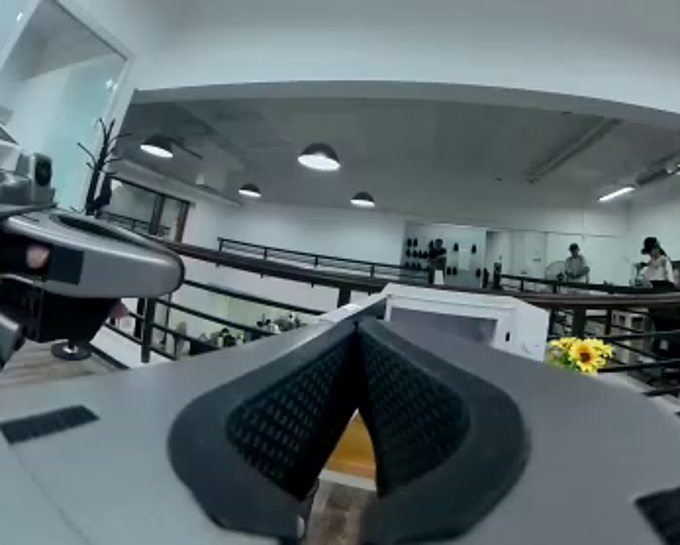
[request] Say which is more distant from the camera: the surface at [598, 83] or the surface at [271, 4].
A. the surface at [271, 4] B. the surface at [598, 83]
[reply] A. the surface at [271, 4]
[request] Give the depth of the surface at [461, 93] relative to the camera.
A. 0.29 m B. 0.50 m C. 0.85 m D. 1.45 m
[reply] D. 1.45 m
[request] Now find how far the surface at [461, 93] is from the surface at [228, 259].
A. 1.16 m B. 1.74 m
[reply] B. 1.74 m
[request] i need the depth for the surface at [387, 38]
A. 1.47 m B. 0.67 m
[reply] A. 1.47 m
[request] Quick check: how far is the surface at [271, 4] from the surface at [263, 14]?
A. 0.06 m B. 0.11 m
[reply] B. 0.11 m
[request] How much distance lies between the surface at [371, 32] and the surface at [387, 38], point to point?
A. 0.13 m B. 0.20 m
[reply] A. 0.13 m
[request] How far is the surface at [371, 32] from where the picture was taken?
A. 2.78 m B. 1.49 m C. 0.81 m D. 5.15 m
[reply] B. 1.49 m
